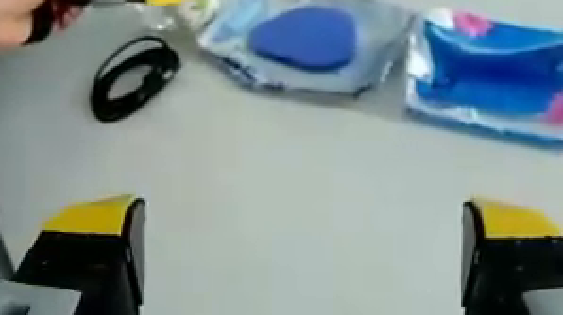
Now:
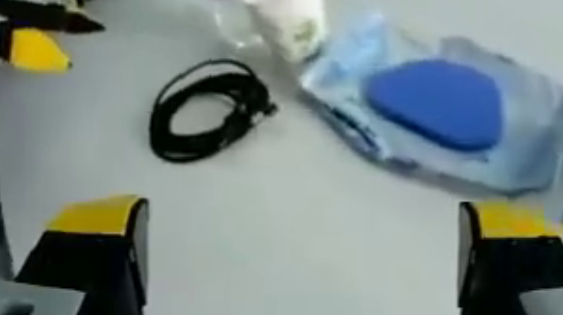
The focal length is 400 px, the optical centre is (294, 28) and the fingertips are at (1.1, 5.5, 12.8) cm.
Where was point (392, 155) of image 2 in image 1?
[265, 82]
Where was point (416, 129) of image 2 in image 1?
[286, 61]
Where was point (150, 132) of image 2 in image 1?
[91, 102]
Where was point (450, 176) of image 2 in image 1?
[312, 90]
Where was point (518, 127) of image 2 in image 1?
[369, 47]
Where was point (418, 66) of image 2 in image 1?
[290, 14]
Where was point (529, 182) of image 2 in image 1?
[365, 82]
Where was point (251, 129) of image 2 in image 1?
[165, 84]
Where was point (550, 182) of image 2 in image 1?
[379, 78]
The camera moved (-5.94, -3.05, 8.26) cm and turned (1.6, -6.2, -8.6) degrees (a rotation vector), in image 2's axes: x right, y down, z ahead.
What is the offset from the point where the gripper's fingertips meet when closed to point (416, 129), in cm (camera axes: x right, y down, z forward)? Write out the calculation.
Same point in image 1: (286, 61)
Lens distortion: too large to triangulate
Estimated depth ~ 26.1 cm
Right of the camera ~ 8.4 cm
Down from the camera ~ 7.0 cm
Offset = (right, down, depth) - fingertips = (8.4, 7.0, 26.1) - (1.1, 5.5, 12.8) = (7.3, 1.5, 13.3) cm
Between the fingers? no
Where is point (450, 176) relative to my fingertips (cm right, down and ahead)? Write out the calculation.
Same point in image 1: (312, 90)
Lens distortion: too large to triangulate
Estimated depth ~ 21.6 cm
Right of the camera ~ 9.4 cm
Down from the camera ~ 8.9 cm
Offset = (right, down, depth) - fingertips = (9.4, 8.9, 21.6) - (1.1, 5.5, 12.8) = (8.3, 3.4, 8.8) cm
Between the fingers? no
